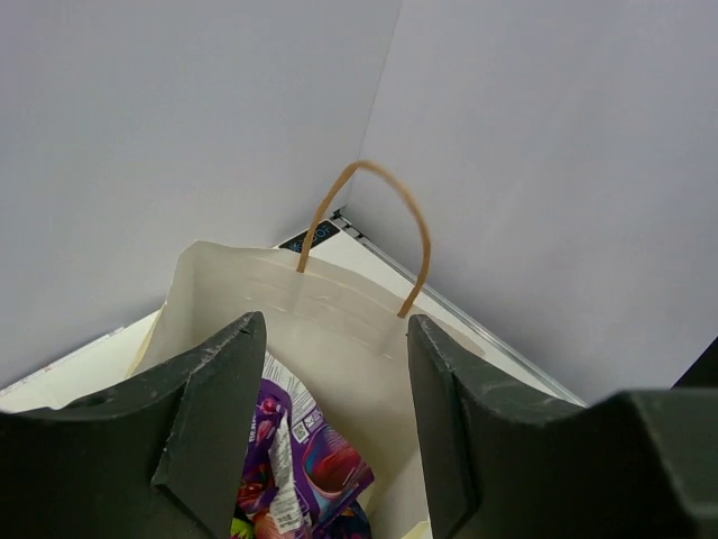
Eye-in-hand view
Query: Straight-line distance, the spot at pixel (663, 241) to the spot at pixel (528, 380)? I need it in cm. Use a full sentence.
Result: The segment joining the spot at pixel (663, 241) and the spot at pixel (528, 380) has a length of 24.3 centimetres.
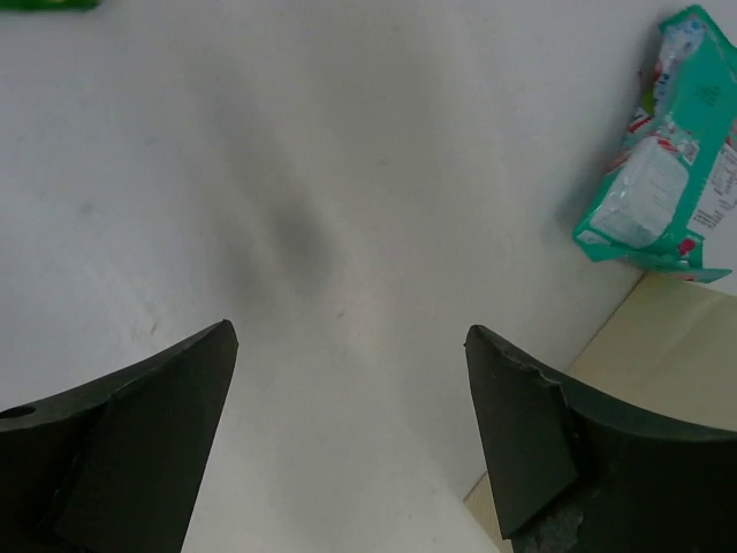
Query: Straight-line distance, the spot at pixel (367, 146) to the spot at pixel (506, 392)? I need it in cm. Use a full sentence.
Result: The segment joining the spot at pixel (367, 146) and the spot at pixel (506, 392) has a length of 17.2 centimetres.
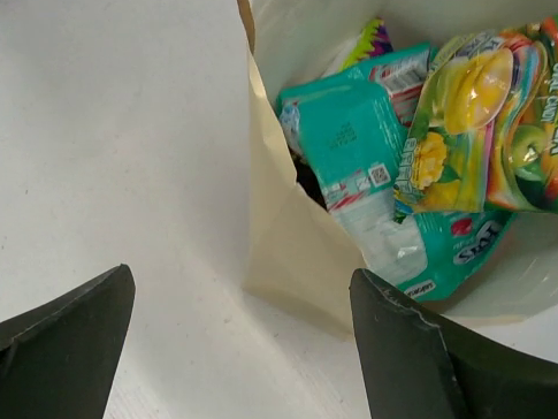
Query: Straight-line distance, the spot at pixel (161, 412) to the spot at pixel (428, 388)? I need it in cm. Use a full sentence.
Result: The segment joining the spot at pixel (161, 412) and the spot at pixel (428, 388) has a length of 35.9 centimetres.
